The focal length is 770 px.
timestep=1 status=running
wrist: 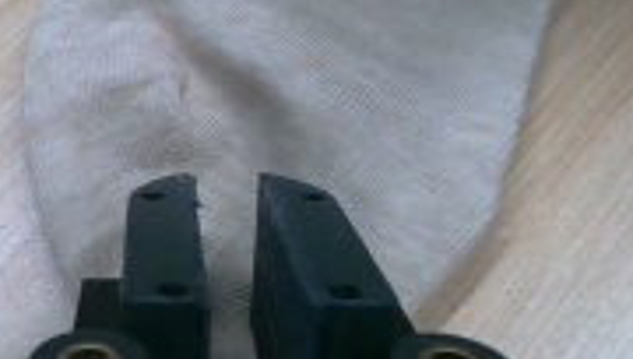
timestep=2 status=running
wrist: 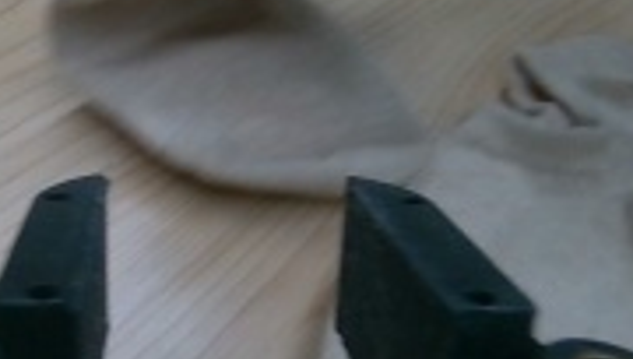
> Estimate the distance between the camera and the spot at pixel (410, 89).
8.8 inches
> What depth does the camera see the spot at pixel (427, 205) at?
3.9 inches
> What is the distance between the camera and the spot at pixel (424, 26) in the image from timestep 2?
9.6 inches
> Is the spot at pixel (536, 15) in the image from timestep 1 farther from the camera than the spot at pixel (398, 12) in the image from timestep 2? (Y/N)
N
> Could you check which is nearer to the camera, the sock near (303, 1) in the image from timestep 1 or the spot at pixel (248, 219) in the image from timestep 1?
the spot at pixel (248, 219) in the image from timestep 1
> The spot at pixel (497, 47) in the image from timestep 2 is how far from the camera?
9.6 inches
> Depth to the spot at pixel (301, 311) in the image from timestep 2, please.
6.8 inches
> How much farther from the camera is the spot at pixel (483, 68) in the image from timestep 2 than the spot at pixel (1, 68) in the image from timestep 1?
4.1 inches
